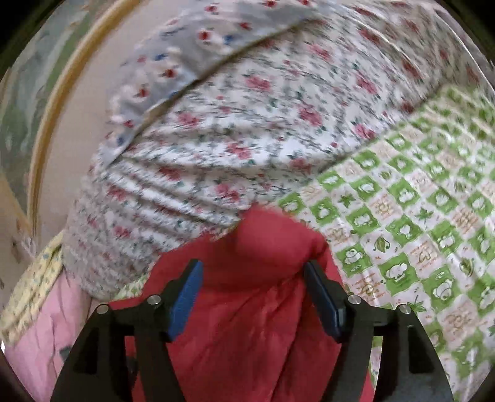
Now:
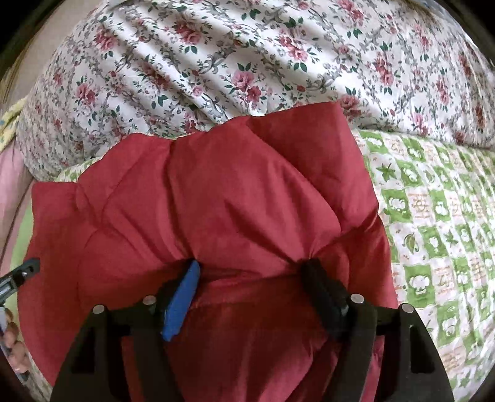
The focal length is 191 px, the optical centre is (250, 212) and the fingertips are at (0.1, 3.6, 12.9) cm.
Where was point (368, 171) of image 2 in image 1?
[332, 208]
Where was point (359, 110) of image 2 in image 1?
[308, 163]
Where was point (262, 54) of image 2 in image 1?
[222, 169]
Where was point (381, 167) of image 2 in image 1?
[341, 198]
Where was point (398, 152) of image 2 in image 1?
[353, 174]
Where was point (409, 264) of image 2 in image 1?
[383, 262]
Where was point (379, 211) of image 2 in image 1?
[347, 234]
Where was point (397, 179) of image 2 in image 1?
[356, 199]
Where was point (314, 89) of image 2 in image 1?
[269, 171]
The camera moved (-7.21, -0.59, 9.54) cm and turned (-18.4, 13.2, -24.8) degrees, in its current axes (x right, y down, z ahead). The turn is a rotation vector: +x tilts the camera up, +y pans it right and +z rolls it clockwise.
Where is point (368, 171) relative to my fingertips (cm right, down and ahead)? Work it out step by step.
Same point in image 1: (332, 208)
Lens distortion: too large to triangulate
Depth by eye ≈ 20.0 cm
Right of the camera ≈ 14.6 cm
Down from the camera ≈ -5.1 cm
Offset = (right, down, depth) - fingertips = (14.6, -5.1, 20.0) - (0.1, 3.6, 12.9) = (14.5, -8.7, 7.1) cm
Between the fingers? no
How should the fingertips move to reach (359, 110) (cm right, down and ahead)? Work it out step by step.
Same point in image 1: (308, 163)
Lens distortion: too large to triangulate
Depth by eye ≈ 21.0 cm
Right of the camera ≈ 15.4 cm
Down from the camera ≈ -14.4 cm
Offset = (right, down, depth) - fingertips = (15.4, -14.4, 21.0) - (0.1, 3.6, 12.9) = (15.3, -18.0, 8.1) cm
Between the fingers? no
